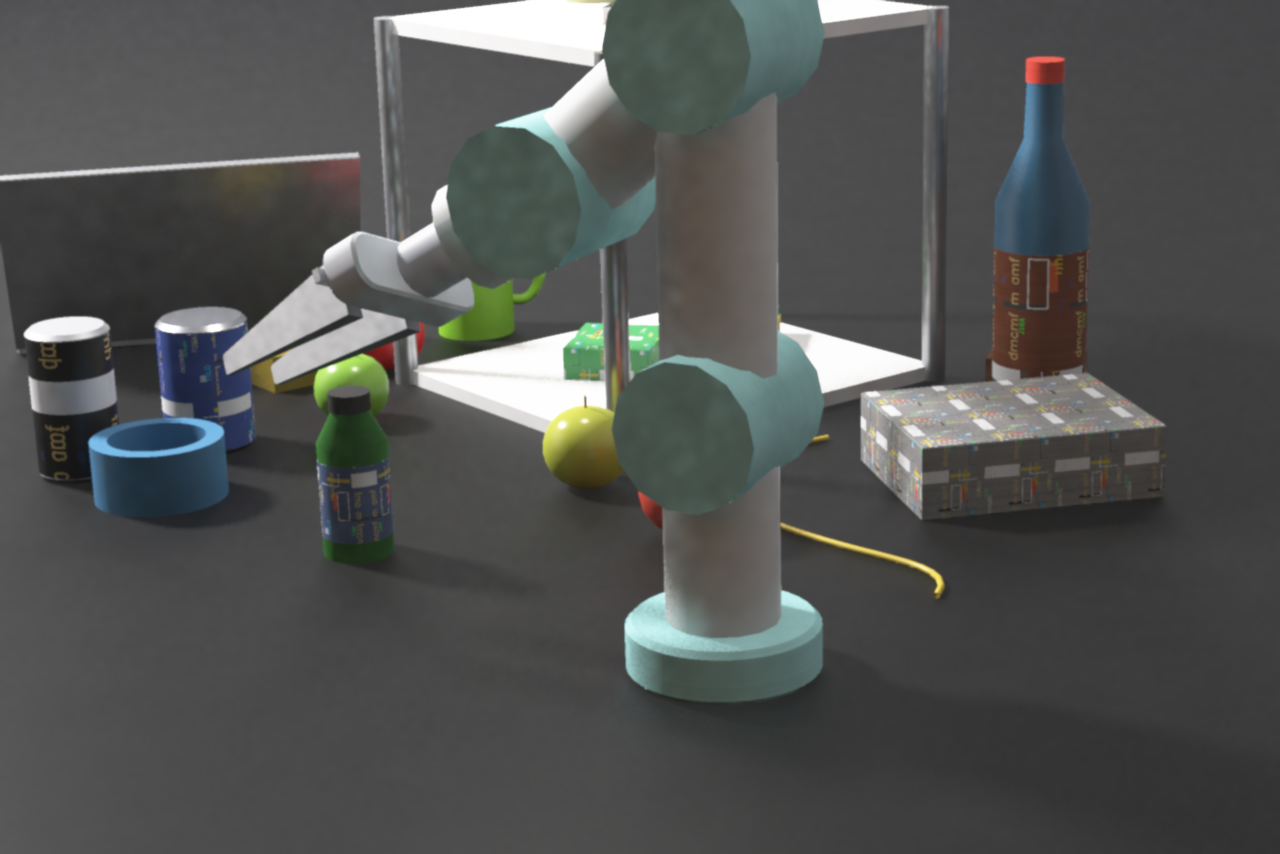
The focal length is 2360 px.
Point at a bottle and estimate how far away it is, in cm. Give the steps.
Position in the image: (1041, 244)
Opposite edges: (1038, 376), (1046, 57)
Span in the image = √((1046 − 1038)² + (376 − 57)²) = 319 px
Physical span ≈ 25.6 cm
Distance from the camera = focal length × physical span ÷ span in the image = 2360 × 25.6 ÷ 319 = 189.4 cm
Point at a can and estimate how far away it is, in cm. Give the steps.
Position in the image: (204, 371)
Opposite edges: (160, 384), (250, 377)
Span in the image = √((250 − 160)² + (384 − 377)²) = 90 px
Physical span ≈ 7.2 cm
Distance from the camera = focal length × physical span ÷ span in the image = 2360 × 7.2 ÷ 90 = 188.8 cm
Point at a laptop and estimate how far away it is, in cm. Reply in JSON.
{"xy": [170, 239], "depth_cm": 220.5}
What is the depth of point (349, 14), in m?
4.81
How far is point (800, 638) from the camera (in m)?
1.43
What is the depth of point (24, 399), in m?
2.12
